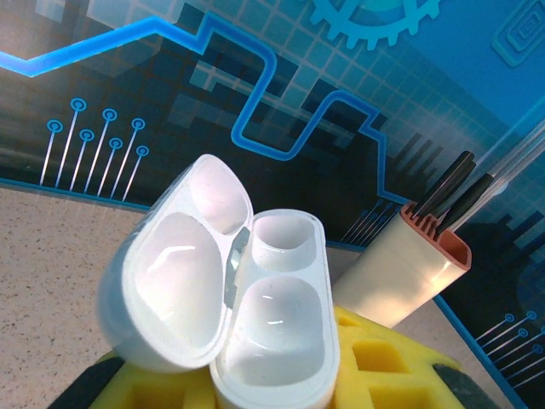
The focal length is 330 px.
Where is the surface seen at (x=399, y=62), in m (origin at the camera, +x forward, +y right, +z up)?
(0.531, 0.206, 0.228)

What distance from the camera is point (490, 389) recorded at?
65.1 centimetres

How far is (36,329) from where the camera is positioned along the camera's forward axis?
0.32 meters

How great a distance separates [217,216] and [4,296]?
0.36 m

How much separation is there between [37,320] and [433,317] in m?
0.75

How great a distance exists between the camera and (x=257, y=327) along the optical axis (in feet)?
0.20

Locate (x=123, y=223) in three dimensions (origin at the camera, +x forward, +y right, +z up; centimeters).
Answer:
(47.3, -21.4, -2.8)

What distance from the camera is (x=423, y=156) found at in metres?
0.70

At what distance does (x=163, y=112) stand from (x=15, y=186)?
0.693 feet

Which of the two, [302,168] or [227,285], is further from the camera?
[302,168]

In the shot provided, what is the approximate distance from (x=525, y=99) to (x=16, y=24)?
86.8 centimetres

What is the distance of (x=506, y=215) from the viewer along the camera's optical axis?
0.79 meters

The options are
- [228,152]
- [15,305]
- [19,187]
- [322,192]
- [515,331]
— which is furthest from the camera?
[515,331]

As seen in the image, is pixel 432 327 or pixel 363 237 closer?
pixel 432 327

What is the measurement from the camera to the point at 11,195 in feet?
1.35

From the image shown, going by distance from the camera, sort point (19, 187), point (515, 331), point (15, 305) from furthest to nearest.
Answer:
1. point (515, 331)
2. point (19, 187)
3. point (15, 305)

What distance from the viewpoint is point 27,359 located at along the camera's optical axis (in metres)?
0.29

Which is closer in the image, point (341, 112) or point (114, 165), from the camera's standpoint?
point (114, 165)

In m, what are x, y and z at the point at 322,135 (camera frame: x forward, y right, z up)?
(0.577, 0.087, 0.118)

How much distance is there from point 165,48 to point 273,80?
15.4 centimetres

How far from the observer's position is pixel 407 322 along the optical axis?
2.216 feet

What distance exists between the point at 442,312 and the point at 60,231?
848 millimetres

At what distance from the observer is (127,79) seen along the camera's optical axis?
1.358ft
